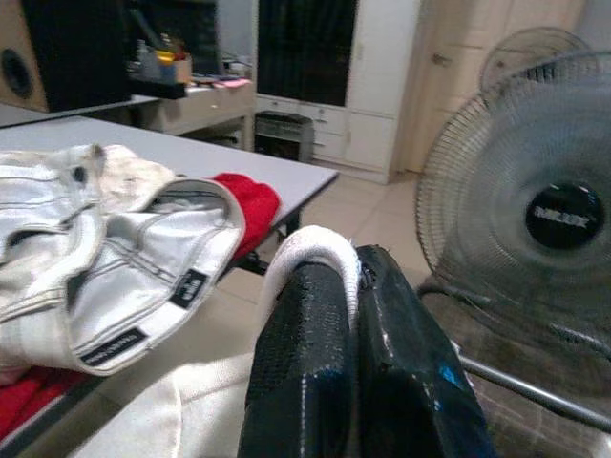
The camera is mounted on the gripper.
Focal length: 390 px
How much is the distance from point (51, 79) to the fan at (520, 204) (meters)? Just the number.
1.078

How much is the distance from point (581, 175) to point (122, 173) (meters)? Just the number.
0.678

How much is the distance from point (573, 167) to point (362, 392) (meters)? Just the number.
0.664

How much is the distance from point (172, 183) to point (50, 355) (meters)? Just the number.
0.238

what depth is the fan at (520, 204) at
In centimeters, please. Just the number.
63.4

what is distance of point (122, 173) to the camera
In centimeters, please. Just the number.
55.6

